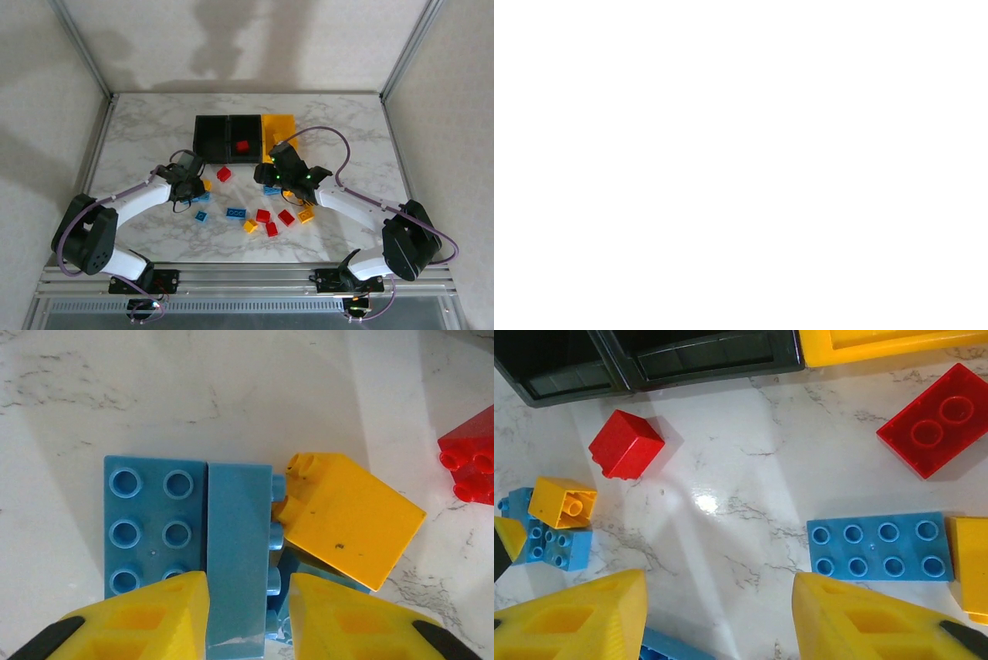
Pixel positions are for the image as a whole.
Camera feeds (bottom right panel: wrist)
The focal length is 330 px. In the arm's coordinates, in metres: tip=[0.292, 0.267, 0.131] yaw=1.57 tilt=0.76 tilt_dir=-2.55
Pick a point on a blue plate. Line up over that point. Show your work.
Blue plate: at (880, 546)
Where the gripper would land: (805, 556)
Gap right in the image: about 0.037 m
Gap up in the image: about 0.007 m
Image right, in the arm's axes = (cos(yaw), sin(yaw)) = (cos(1.57), sin(1.57)) = (0.001, 1.000)
Image up, in the arm's axes = (-sin(yaw), cos(yaw)) = (-1.000, 0.001)
Move = gap right * image right + gap up * image up = 0.037 * (0.001, 1.000) + 0.007 * (-1.000, 0.001) = (-0.007, 0.037) m
New position = tip + move = (0.292, 0.267) + (-0.007, 0.037) = (0.285, 0.304) m
Length of the move = sqrt((-0.007)^2 + 0.037^2) = 0.038 m
Lined up to begin with (within 0.02 m)? 0.038 >= 0.02, so no
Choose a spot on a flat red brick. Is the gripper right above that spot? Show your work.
Flat red brick: at (940, 419)
Where the gripper would land: (805, 556)
Gap right in the image: about 0.067 m
Gap up in the image: about 0.066 m
Image right, in the arm's axes = (cos(yaw), sin(yaw)) = (cos(1.57), sin(1.57)) = (0.001, 1.000)
Image up, in the arm's axes = (-sin(yaw), cos(yaw)) = (-1.000, 0.001)
Move = gap right * image right + gap up * image up = 0.067 * (0.001, 1.000) + 0.066 * (-1.000, 0.001) = (-0.066, 0.067) m
New position = tip + move = (0.292, 0.267) + (-0.066, 0.067) = (0.226, 0.334) m
Length of the move = sqrt((-0.066)^2 + 0.067^2) = 0.094 m
Lined up (within 0.02 m)? 0.094 >= 0.02, so no
